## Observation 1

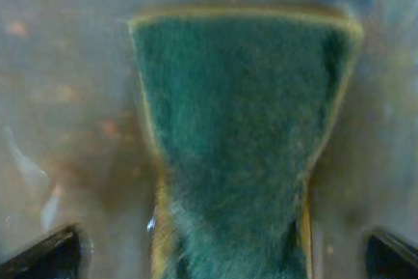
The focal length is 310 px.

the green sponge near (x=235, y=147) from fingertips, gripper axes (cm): right: 0.3, then up: 3.4, then back: 0.3
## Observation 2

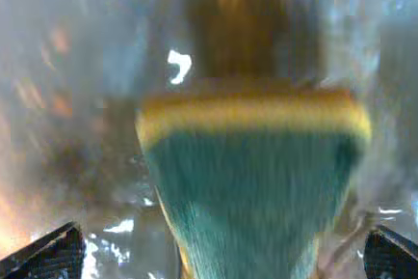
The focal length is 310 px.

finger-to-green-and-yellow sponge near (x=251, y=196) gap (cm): 2.9
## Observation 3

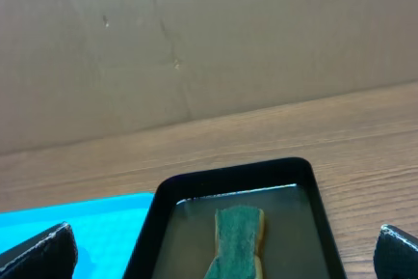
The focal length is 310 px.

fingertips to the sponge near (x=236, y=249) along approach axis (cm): 14.3
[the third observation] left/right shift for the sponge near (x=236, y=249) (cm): right: 1.1
